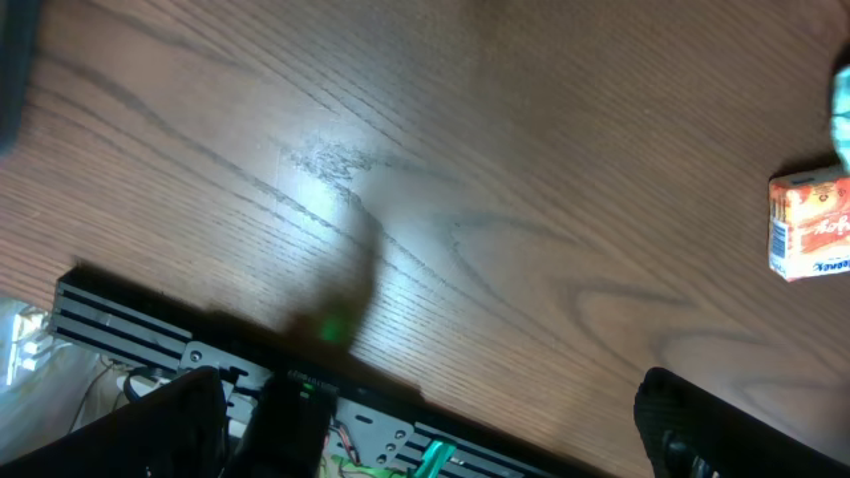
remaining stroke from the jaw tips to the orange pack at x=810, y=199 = 19 cm
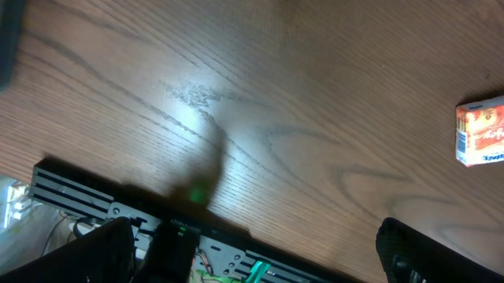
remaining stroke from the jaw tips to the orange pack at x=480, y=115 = 19 cm
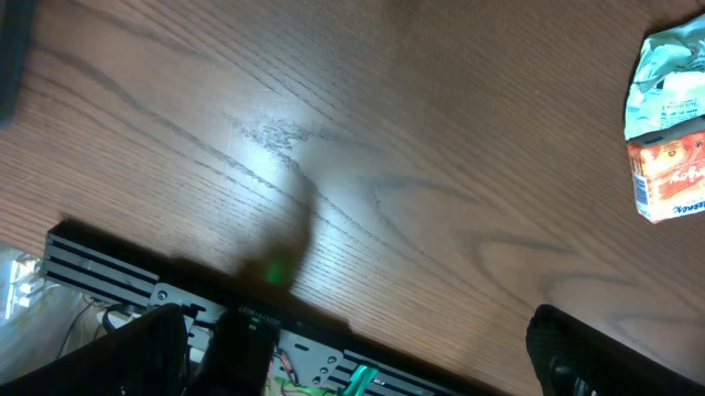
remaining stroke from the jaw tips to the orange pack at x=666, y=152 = 19 cm
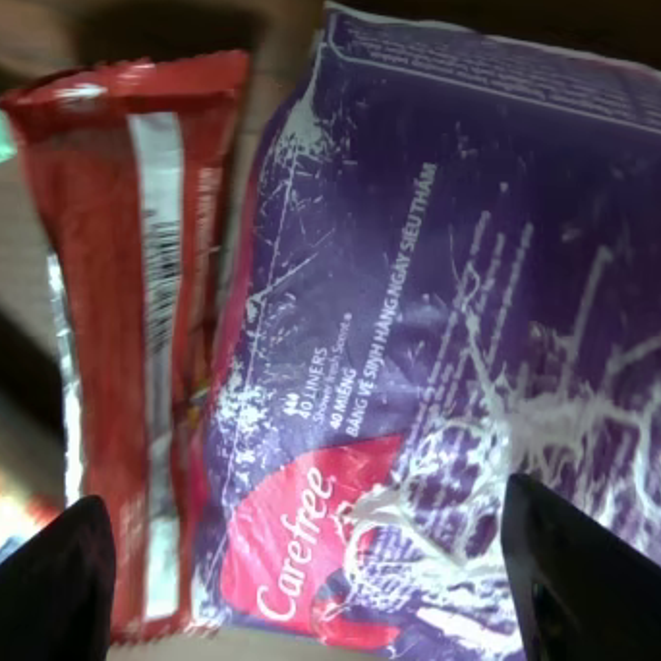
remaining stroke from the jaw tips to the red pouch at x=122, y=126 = 6 cm
